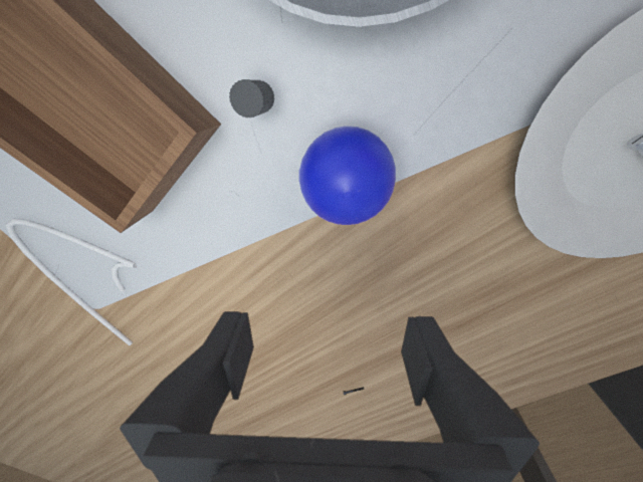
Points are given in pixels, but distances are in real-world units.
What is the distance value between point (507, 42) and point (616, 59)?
5.3 centimetres

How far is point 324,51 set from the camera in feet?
0.519

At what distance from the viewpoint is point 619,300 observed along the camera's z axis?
23.2 cm

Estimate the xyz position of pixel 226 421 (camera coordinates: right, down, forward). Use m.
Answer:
(-0.126, 0.239, 0.367)

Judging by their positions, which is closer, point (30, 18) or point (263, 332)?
point (30, 18)

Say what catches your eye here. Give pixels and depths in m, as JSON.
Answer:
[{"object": "ball", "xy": [347, 175], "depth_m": 0.137}, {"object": "cap", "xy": [251, 97], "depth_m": 0.146}, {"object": "bolt", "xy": [352, 391], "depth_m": 0.312}, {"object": "tray", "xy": [93, 108], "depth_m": 0.179}]

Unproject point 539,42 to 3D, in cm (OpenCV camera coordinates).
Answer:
(11.8, -10.8, 15.0)

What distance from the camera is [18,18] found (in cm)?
15.7

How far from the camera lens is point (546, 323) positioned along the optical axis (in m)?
0.249

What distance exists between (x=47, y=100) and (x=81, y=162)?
0.040 meters

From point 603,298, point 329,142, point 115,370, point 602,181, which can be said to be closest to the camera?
point 329,142

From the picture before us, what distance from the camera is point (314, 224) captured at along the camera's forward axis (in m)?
0.214

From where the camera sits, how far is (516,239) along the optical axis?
0.688 ft

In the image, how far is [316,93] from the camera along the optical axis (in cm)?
16.9

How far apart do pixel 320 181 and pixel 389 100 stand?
2.90 inches

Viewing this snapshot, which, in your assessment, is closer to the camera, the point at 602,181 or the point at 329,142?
the point at 329,142

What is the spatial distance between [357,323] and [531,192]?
0.566ft

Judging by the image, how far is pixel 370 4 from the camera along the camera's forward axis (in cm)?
12.1
